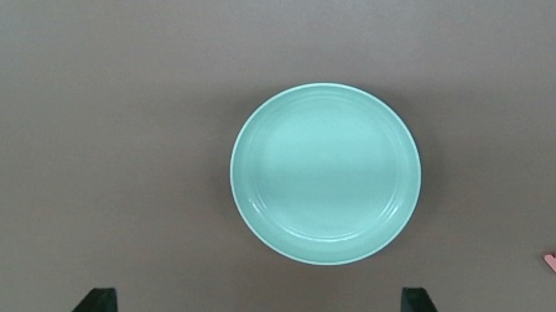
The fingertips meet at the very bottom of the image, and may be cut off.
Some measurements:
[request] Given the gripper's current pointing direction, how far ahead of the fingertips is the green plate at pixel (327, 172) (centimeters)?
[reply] ~35.7 centimeters
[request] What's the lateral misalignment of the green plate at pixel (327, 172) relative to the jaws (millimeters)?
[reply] 49 millimeters right
